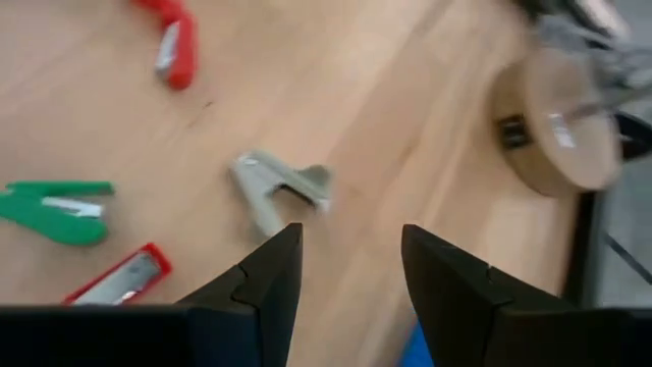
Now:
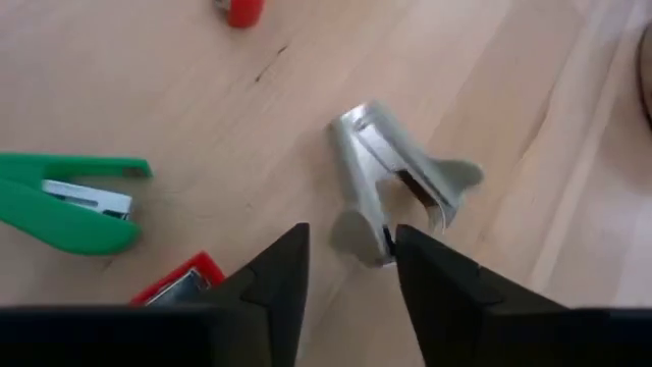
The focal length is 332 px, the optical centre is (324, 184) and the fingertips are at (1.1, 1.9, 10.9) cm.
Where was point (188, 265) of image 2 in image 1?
[141, 251]
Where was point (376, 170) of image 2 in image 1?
[264, 188]
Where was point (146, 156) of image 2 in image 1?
[113, 179]
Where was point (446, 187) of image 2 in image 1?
[315, 187]
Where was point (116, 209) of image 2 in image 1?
[92, 215]
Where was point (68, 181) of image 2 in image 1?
[60, 197]
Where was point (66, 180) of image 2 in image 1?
[58, 197]
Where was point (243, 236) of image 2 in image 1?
[181, 231]
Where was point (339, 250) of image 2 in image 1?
[244, 240]
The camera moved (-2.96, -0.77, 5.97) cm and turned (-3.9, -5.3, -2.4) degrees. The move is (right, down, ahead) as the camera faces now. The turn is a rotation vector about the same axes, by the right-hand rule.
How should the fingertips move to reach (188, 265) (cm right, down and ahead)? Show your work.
Match in image 1: (141, 251)
Lens distortion: small
With the camera's turn undone = (141, 251) rotated by (3.9, 5.3, 2.4) degrees = (179, 219)
Shift in y = 219 - 265 = -46 px
Pixels from centre = 219 - 184 = 35 px
Depth = (focal length * move down - pixels from centre * move ahead) / shift = (332 * (-0.77) - 35 * 5.97) / (-46) = (-255.64 - 208.95) / (-46) = -464.59 / (-46) = 10.1 cm
Right of the camera = (x - centre x) * depth / focal length = (188 - 324) * 10.1 / 332 = -4.1 cm
Down from the camera = (y - centre y) * depth / focal length = (265 - 184) * 10.1 / 332 = 2.5 cm
Offset = (right, down, depth) - fingertips = (-4.1, 2.5, 10.1) - (1.1, 1.9, 10.9) = (-5.2, 0.6, -0.8) cm
Between the fingers? no
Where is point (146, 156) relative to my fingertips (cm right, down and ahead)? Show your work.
Match in image 1: (113, 179)
Lens distortion: small
With the camera's turn undone = (113, 179) rotated by (3.9, 5.3, 2.4) degrees = (154, 149)
Shift in x = 154 - 146 = 8 px, too small to triangulate
Estimated depth: about 10.8 cm
Right of the camera = (x - centre x) * depth / focal length = (146 - 324) * 10.8 / 332 = -5.8 cm
Down from the camera = (y - centre y) * depth / focal length = (156 - 184) * 10.8 / 332 = -0.9 cm
Offset = (right, down, depth) - fingertips = (-5.8, -0.9, 10.8) - (1.1, 1.9, 10.9) = (-6.9, -2.8, -0.1) cm
Between the fingers? no
